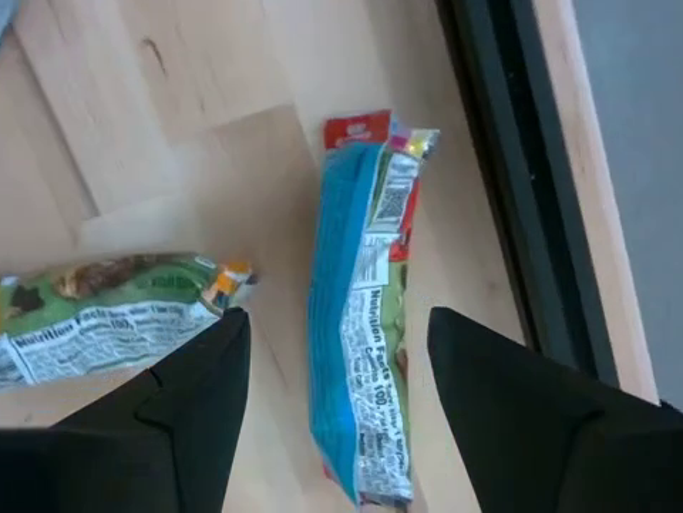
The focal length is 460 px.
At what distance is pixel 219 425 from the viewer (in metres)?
0.078

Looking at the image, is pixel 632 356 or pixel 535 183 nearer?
pixel 535 183

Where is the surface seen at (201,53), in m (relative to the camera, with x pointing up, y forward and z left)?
(0.065, 0.145, 0.045)

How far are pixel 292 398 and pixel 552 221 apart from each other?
0.349 ft

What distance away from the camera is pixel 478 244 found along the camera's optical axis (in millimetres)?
164

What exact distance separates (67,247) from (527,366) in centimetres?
14.6

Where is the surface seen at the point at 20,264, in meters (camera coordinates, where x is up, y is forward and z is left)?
(-0.003, 0.152, 0.111)

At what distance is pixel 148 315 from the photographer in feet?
0.463

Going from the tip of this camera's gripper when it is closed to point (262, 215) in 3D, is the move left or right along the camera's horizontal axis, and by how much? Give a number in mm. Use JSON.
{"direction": "left", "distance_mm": 29}

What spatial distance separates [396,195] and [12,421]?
0.524ft

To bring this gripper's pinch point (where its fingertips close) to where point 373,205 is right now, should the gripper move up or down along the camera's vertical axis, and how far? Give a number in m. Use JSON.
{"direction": "up", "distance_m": 0.032}

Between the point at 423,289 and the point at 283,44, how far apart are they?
0.309ft

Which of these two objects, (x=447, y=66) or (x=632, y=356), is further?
(x=632, y=356)

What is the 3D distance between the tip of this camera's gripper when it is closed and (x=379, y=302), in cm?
3.9

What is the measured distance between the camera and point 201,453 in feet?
0.221

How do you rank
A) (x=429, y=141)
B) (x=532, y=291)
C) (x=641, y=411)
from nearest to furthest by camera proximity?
1. (x=641, y=411)
2. (x=429, y=141)
3. (x=532, y=291)

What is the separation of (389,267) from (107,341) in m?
0.094

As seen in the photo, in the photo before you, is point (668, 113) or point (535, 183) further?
point (668, 113)

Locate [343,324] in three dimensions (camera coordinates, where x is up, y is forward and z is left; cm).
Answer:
(-2.0, 14.2, 0.0)

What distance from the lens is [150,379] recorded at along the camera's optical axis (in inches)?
2.67

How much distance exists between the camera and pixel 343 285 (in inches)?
5.47

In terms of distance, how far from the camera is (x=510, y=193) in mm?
148

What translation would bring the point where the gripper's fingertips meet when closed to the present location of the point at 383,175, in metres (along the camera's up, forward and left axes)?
(0.041, 0.022, -0.009)

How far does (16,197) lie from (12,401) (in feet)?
0.245

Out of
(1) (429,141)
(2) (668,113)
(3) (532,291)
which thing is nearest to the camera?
(1) (429,141)

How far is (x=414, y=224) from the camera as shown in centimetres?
16.1

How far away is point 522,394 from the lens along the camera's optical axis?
0.240 feet
